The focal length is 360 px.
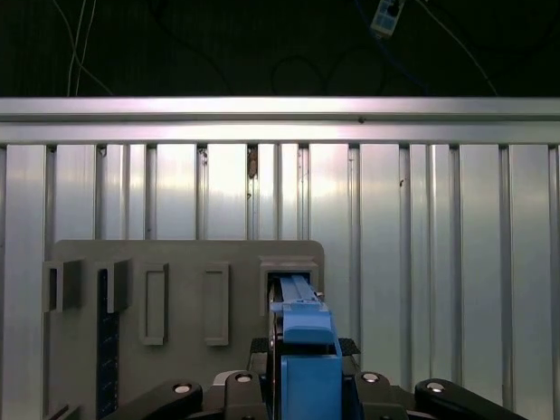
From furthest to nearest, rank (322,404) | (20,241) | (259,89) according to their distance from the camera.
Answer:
(259,89), (20,241), (322,404)

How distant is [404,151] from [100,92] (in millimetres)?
1125

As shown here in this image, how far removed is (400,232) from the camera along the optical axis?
28.4 centimetres

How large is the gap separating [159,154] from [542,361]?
1.126 ft

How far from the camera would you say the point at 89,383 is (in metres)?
0.266

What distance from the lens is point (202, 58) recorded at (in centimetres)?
113.1

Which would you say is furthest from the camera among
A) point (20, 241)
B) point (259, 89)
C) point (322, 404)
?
point (259, 89)

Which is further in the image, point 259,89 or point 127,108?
point 259,89

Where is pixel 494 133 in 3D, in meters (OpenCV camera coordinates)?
(0.171, -0.061, 0.286)

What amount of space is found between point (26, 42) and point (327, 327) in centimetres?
143.9

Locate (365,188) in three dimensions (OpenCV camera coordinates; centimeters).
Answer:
(6.7, -1.7, 28.5)

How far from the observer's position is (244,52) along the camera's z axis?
3.706 ft

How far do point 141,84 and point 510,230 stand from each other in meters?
1.128

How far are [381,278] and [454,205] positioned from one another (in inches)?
3.27

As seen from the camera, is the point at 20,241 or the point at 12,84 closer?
the point at 20,241

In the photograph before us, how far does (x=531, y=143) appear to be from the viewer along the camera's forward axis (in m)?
0.287

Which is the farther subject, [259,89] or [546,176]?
[259,89]

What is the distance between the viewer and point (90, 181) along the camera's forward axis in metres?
0.281

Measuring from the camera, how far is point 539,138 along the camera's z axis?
0.939ft

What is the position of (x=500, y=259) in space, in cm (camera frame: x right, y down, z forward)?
(17.6, 3.9, 28.5)

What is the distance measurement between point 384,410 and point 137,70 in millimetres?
1247

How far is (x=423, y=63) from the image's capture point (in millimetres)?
1128

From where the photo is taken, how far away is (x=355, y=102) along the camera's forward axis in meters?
0.285
